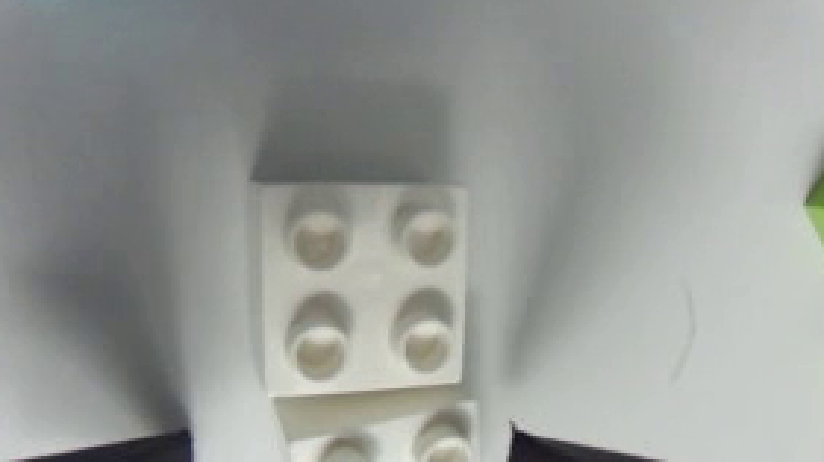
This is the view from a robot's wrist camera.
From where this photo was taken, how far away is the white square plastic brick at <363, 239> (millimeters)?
Looks like 96 mm.
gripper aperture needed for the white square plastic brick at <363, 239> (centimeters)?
Around 3.0 cm, I'd say.
